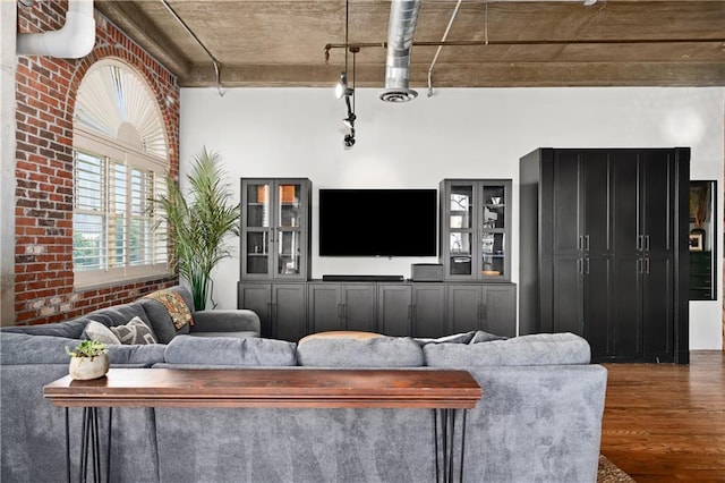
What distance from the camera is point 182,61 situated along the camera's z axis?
5613mm

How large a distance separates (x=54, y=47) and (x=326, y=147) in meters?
3.19

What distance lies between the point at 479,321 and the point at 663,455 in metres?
2.53

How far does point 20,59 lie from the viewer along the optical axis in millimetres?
3213

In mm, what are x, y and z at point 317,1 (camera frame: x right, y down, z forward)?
(-383, -2051, 4184)

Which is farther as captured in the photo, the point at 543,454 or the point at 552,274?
the point at 552,274

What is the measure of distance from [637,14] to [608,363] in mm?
3443

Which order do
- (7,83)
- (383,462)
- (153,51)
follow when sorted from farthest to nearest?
(153,51) → (7,83) → (383,462)

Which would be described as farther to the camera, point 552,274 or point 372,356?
point 552,274

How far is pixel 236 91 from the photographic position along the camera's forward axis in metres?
5.97

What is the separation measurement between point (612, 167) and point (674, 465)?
3201 millimetres

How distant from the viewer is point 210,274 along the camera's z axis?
5.93 m

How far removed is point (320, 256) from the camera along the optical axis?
5.92 metres

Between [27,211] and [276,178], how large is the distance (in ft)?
8.61

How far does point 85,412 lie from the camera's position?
6.87 feet

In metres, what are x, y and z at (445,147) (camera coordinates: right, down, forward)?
(1.01, -1.13, 5.93)

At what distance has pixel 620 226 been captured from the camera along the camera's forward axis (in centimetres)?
519

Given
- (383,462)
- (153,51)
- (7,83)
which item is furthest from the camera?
(153,51)

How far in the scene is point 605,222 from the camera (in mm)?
5188

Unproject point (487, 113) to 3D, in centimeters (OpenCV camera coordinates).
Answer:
(152, -155, 593)

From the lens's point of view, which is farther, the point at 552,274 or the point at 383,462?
the point at 552,274

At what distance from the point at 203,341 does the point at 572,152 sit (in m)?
4.34

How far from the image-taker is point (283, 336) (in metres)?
5.48
